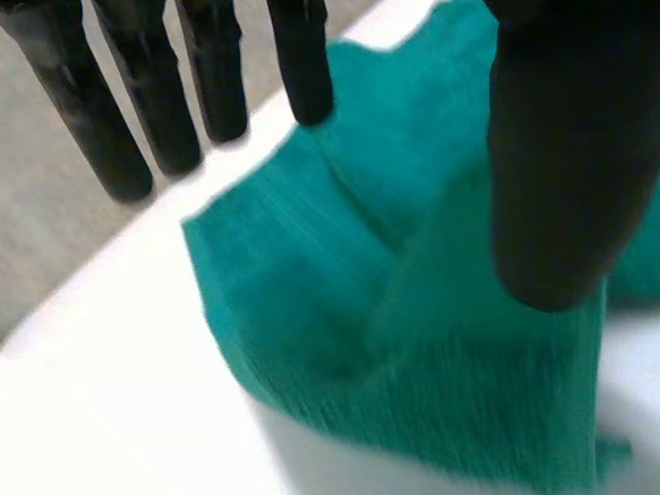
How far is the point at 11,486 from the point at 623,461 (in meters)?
0.35

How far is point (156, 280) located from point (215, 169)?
7.18 inches

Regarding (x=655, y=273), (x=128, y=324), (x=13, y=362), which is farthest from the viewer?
(x=13, y=362)

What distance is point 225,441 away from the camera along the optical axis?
21.9 cm

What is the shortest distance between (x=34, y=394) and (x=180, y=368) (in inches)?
8.03

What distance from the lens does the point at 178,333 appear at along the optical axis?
32.2cm

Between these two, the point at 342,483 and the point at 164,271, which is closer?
the point at 342,483

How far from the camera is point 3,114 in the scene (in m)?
0.55

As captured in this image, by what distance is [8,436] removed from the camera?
0.38 m

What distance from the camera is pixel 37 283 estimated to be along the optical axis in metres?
0.62

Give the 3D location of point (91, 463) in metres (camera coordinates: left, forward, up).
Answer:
(0.131, 0.274, -0.119)

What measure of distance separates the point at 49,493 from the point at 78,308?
0.26m

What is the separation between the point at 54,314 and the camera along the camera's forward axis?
0.55 m

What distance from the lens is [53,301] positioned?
0.59 meters

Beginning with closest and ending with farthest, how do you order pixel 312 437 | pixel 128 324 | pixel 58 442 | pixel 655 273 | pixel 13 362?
pixel 655 273 < pixel 312 437 < pixel 58 442 < pixel 128 324 < pixel 13 362

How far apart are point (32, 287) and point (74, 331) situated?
20.8cm

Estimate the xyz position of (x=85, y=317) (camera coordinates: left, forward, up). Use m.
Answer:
(0.229, 0.469, -0.065)

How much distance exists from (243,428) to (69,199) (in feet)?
1.63

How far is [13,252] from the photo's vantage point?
598mm

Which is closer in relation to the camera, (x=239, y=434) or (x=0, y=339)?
(x=239, y=434)

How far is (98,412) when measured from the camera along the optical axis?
0.31 meters

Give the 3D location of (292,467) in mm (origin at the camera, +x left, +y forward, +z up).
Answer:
(14, 186, -80)

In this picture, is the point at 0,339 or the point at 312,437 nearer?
the point at 312,437
